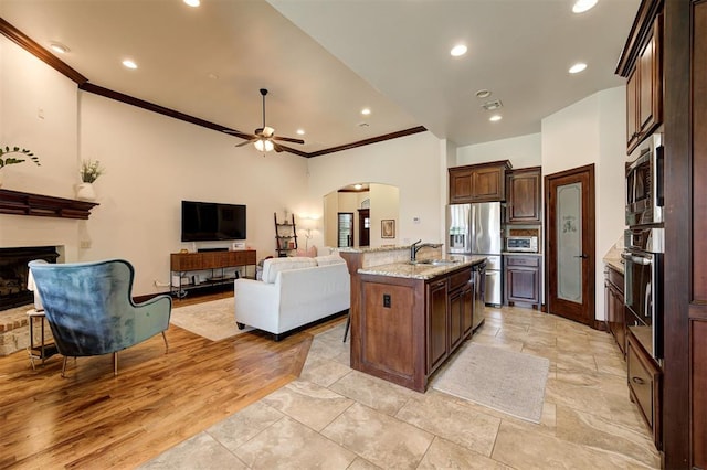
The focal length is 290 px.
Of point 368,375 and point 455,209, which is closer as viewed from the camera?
point 368,375

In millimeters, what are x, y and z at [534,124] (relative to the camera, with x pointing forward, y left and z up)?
(4969, -3069, 1886)

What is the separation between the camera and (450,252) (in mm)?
5543

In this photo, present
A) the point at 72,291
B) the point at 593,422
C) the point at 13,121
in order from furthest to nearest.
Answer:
1. the point at 13,121
2. the point at 72,291
3. the point at 593,422

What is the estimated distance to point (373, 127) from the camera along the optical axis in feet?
21.0

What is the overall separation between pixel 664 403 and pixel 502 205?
4.07 m

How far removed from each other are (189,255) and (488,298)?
18.5 ft

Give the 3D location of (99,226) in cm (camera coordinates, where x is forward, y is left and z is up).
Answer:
(488, 423, 14)

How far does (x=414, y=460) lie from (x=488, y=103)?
170 inches

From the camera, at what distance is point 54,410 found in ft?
6.95

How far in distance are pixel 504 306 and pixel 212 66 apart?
588 centimetres

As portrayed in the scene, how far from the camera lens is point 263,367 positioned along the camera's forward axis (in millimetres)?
2791

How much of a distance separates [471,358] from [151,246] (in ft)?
18.7

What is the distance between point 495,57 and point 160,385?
14.6 feet

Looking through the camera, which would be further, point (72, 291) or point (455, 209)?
point (455, 209)

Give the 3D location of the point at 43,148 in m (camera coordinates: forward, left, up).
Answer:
(3.86, 4.08, 1.14)

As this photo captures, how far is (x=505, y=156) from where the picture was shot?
5781mm

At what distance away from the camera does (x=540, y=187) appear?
16.2ft

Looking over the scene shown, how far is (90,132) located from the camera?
4.74 m

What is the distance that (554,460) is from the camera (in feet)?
5.39

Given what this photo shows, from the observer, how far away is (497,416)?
2.05m

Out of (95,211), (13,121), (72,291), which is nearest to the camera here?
(72,291)
